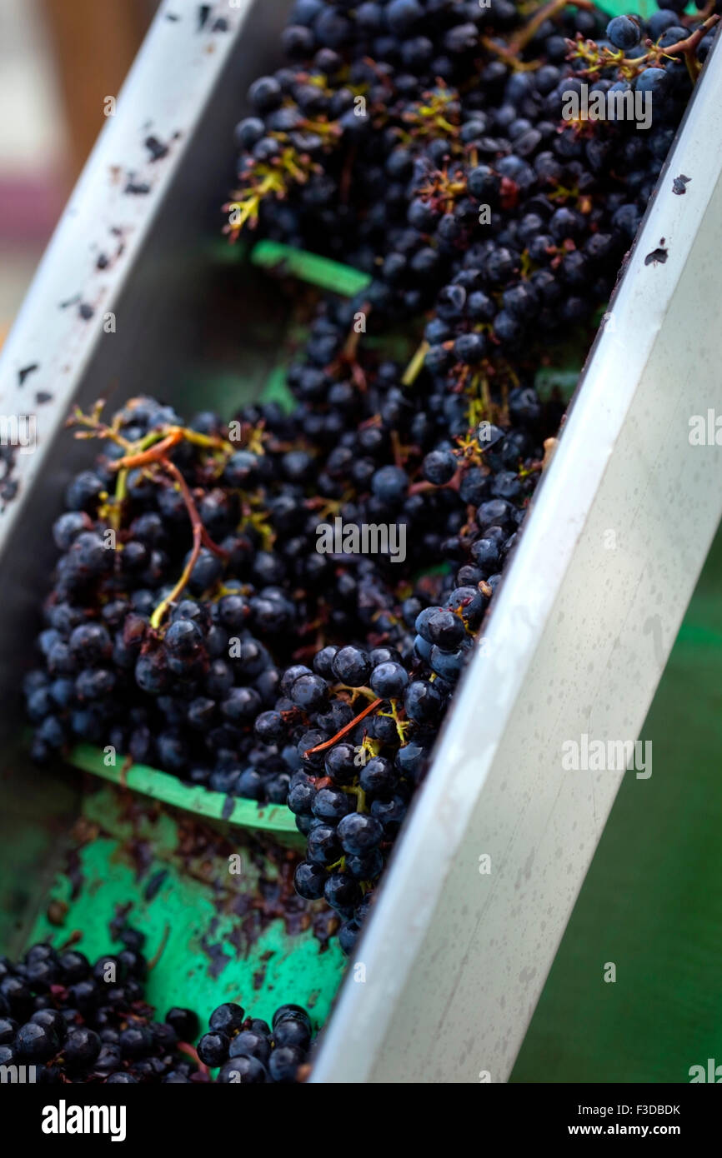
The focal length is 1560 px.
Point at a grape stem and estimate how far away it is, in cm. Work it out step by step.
Location: (195, 548)
Edges: (155, 629), (176, 466)
Span in the image = √((176 − 155)² + (629 − 466)²) = 164 px
Actual span ≈ 6.0 cm
Distance = focal length × actual span ÷ span in the image = 1560 × 6.0 ÷ 164 = 57.1 cm
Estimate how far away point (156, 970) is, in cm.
57.5
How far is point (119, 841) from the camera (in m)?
0.610
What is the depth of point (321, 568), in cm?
59.4
